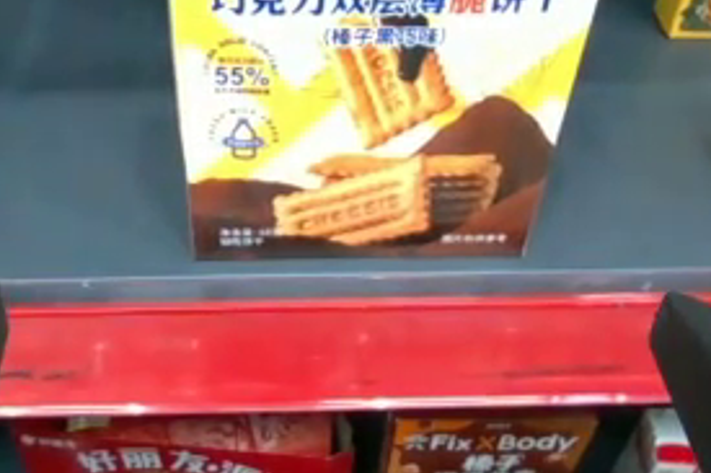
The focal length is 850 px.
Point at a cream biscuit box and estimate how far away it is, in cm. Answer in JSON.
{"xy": [373, 42], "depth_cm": 23.3}
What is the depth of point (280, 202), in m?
0.270
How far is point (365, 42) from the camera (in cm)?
23.3
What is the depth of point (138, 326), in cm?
28.1
